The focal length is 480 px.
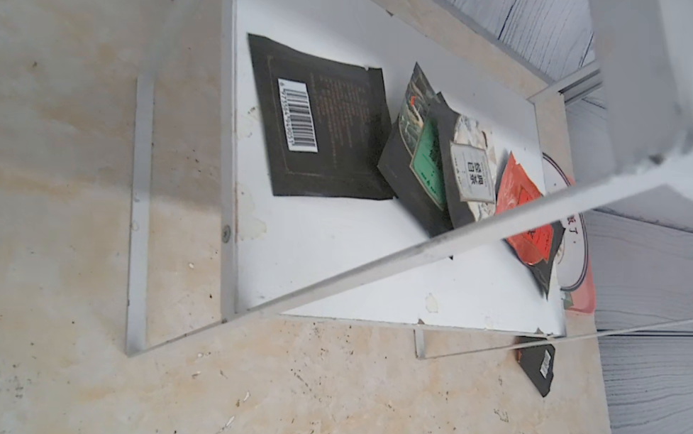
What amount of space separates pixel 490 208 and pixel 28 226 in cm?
30.2

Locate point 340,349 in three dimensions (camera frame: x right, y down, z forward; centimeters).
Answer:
(-0.5, 11.6, 42.9)

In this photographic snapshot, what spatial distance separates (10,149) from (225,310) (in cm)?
20.7

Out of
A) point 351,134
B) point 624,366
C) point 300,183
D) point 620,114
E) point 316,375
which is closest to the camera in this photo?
point 620,114

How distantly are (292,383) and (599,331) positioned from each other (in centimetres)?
64.2

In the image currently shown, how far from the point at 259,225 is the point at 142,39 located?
24.7cm

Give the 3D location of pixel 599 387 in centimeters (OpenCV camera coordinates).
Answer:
(40.0, 25.3, 71.4)

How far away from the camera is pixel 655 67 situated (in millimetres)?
87

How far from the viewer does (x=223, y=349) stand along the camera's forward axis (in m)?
0.362

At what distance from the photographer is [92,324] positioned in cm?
31.2

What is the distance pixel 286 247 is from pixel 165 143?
0.200 metres

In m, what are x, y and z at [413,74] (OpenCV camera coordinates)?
(0.042, -0.079, 0.304)

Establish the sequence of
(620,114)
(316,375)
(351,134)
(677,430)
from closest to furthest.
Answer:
(620,114) → (351,134) → (316,375) → (677,430)

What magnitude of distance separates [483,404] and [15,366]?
1.486ft

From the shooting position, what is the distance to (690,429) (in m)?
0.675

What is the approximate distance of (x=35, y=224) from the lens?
31.0cm

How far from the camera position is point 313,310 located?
0.749 feet

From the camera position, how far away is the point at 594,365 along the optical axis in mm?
724

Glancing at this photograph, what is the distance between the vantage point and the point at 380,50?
0.315 m

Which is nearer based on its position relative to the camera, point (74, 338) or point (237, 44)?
point (237, 44)

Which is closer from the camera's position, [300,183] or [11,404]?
[300,183]

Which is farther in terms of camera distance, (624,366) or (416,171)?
(624,366)

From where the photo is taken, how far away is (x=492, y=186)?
0.342 m
